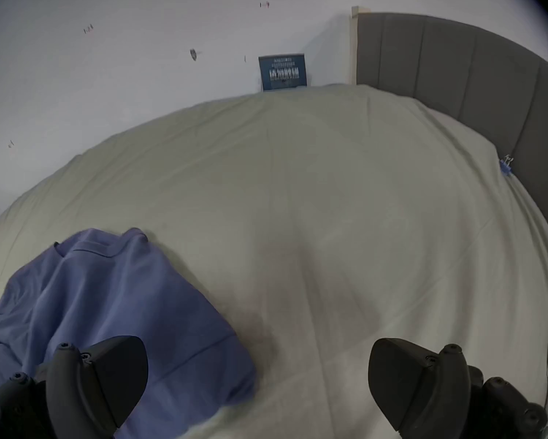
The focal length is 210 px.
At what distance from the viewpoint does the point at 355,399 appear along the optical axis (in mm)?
93

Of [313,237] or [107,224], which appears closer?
[313,237]

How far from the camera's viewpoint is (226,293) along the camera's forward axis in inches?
5.97

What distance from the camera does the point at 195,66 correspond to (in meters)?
0.578

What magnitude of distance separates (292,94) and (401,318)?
23.55 inches

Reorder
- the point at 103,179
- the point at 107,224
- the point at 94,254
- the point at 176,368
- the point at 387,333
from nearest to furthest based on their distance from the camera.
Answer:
the point at 176,368
the point at 387,333
the point at 94,254
the point at 107,224
the point at 103,179

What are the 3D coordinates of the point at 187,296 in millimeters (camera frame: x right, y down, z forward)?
(-60, 53, 130)

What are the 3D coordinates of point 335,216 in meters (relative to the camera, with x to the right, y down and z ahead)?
(0.059, -0.004, 0.195)

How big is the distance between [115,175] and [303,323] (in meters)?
0.408

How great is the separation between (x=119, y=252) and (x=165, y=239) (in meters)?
0.052

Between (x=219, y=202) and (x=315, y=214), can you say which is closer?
(x=315, y=214)

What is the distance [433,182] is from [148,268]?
0.328 meters

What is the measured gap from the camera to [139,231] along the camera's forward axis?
0.173 m

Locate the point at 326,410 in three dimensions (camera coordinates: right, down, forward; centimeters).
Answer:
(3.7, 11.8, 9.0)

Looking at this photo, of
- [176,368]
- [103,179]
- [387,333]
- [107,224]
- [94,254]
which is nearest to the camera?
[176,368]

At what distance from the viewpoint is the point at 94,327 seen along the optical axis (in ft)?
0.337

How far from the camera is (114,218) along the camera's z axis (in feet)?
0.751

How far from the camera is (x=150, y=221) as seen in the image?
8.49 inches

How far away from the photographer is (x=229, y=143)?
1.059 ft

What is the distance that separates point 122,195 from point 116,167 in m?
0.144

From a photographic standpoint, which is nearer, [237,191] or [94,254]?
[94,254]

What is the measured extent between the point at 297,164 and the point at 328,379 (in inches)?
9.11

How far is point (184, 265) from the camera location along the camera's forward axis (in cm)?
17.2
